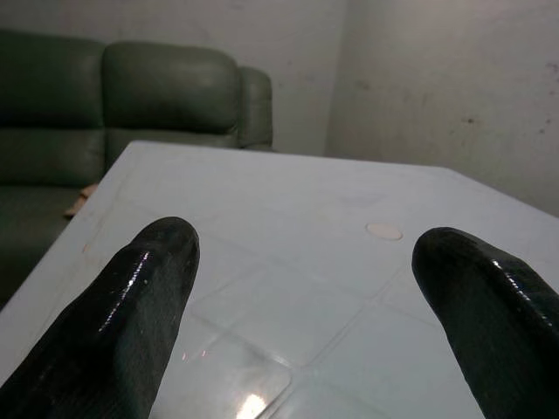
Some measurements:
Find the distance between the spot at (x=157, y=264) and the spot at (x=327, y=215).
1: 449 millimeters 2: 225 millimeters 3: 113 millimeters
1
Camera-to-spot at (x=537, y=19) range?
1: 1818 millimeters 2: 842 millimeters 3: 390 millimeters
2
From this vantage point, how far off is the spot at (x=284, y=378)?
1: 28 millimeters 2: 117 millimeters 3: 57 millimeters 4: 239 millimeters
4
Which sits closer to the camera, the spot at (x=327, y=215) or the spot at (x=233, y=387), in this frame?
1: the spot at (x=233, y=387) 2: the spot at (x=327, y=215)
1
